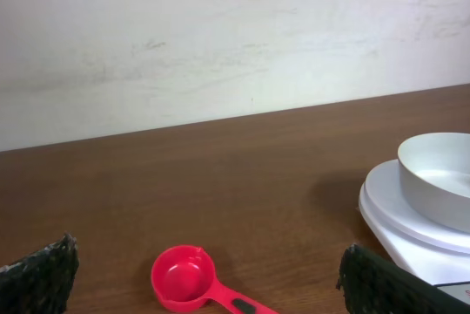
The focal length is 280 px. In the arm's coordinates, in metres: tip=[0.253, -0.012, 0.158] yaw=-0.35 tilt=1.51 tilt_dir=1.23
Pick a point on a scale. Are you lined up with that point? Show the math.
Scale: pixel (444, 254)
Where the gripper would land if it went straight down: below the image
Gap right in the image ≈ 0.189 m
Gap up in the image ≈ 0.107 m
Image right, in the arm's axes = (cos(yaw), sin(yaw)) = (cos(-0.35), sin(-0.35)) = (0.939, -0.343)
Image up, in the arm's axes = (-sin(yaw), cos(yaw)) = (0.343, 0.939)
Move = gap right × image right + gap up × image up = 0.189 × (0.939, -0.343) + 0.107 × (0.343, 0.939) = (0.214, 0.036) m
New position = tip + move = (0.253, -0.012) + (0.214, 0.036) = (0.467, 0.024) m
Distance to move = √(0.214² + 0.036²) = 0.217 m
Lined up (within 0.02 m)? 0.217 ≥ 0.02, so no
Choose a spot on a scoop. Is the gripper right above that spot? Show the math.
Scoop: pixel (187, 284)
Where the gripper would land if it went straight down: below the image
Gap right in the image ≈ -0.044 m
Gap up in the image ≈ 0.107 m
Image right, in the arm's axes = (cos(yaw), sin(yaw)) = (cos(-0.35), sin(-0.35)) = (0.939, -0.343)
Image up, in the arm's axes = (-sin(yaw), cos(yaw)) = (0.343, 0.939)
Move = gap right × image right + gap up × image up = -0.044 × (0.939, -0.343) + 0.107 × (0.343, 0.939) = (-0.005, 0.116) m
New position = tip + move = (0.253, -0.012) + (-0.005, 0.116) = (0.248, 0.104) m
Distance to move = √((-0.005)² + 0.116²) = 0.116 m
Lined up (within 0.02 m)? 0.116 ≥ 0.02, so no
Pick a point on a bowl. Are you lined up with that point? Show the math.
Bowl: pixel (444, 158)
Where the gripper would land if it went straight down: below the image
Gap right in the image ≈ 0.245 m
Gap up in the image ≈ 0.203 m
Image right, in the arm's axes = (cos(yaw), sin(yaw)) = (cos(-0.35), sin(-0.35)) = (0.939, -0.343)
Image up, in the arm's axes = (-sin(yaw), cos(yaw)) = (0.343, 0.939)
Move = gap right × image right + gap up × image up = 0.245 × (0.939, -0.343) + 0.203 × (0.343, 0.939) = (0.300, 0.107) m
New position = tip + move = (0.253, -0.012) + (0.300, 0.107) = (0.553, 0.095) m
Distance to move = √(0.300² + 0.107²) = 0.319 m
Lined up (within 0.02 m)? 0.319 ≥ 0.02, so no
